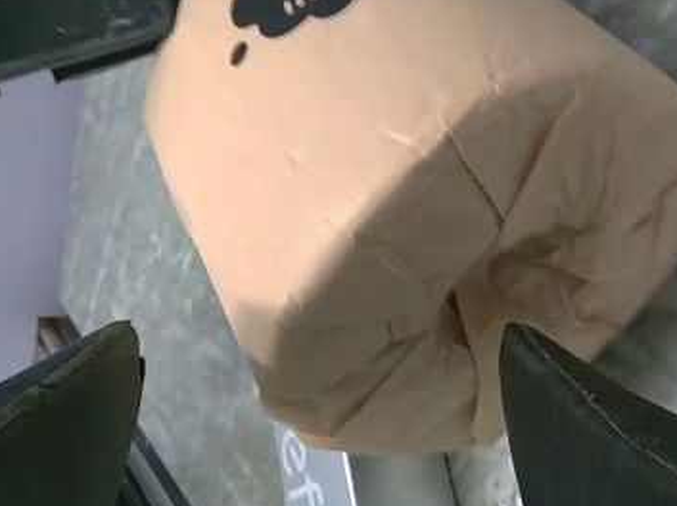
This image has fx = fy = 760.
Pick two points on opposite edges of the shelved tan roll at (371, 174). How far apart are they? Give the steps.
Real size ≈ 13.1 cm
Edges: (174, 29), (602, 344)
Size in pixels = √((602 - 174)² + (344 - 29)²) = 531 px
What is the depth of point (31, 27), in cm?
20.0
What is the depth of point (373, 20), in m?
0.14
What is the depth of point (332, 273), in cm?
13.3
